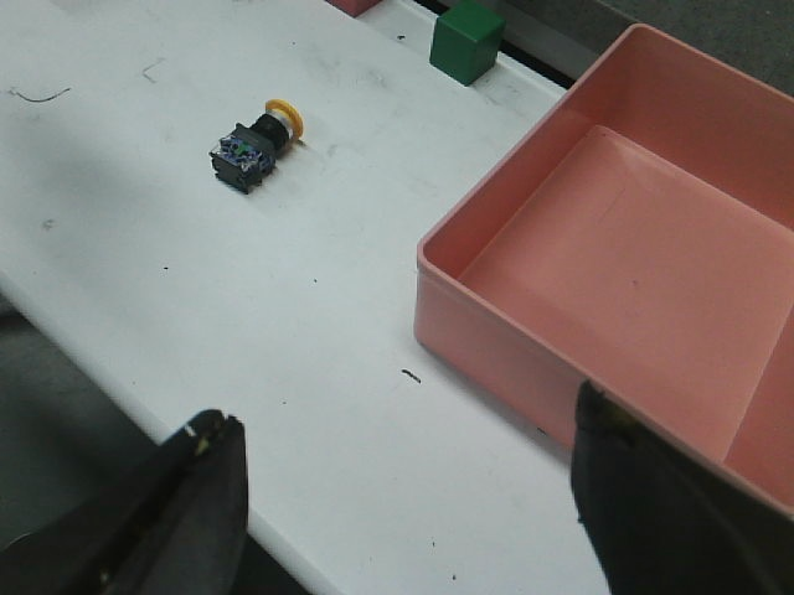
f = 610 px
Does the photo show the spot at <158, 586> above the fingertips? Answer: Nope
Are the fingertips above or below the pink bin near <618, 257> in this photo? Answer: Below
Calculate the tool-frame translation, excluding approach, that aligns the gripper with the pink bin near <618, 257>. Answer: Right: 176 millimetres; down: 83 millimetres
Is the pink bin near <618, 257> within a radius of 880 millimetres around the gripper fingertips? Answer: Yep
